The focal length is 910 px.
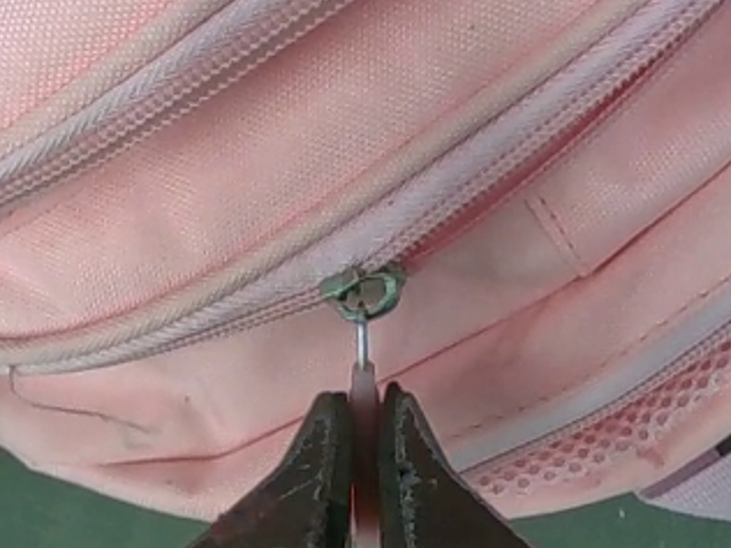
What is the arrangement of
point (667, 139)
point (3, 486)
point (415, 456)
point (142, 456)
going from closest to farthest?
point (415, 456), point (667, 139), point (142, 456), point (3, 486)

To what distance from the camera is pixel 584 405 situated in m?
0.177

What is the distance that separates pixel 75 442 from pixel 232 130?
75 mm

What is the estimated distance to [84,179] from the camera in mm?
137

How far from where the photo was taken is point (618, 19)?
126mm

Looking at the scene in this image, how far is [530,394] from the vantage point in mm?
176

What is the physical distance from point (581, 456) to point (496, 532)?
10.2 cm

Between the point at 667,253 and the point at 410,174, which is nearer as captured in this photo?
the point at 410,174

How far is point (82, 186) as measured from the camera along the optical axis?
13.8cm

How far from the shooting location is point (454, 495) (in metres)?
0.100

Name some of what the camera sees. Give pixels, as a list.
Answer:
- bag (352,5)

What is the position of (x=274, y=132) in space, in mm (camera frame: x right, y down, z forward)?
(-13, -21, 133)

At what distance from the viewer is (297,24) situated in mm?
124

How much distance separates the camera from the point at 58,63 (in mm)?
124

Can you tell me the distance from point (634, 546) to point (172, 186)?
0.545 feet

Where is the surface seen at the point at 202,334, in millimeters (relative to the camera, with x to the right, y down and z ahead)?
(-25, 9, 144)

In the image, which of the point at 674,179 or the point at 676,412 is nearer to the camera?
the point at 674,179

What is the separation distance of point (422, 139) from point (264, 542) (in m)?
0.065
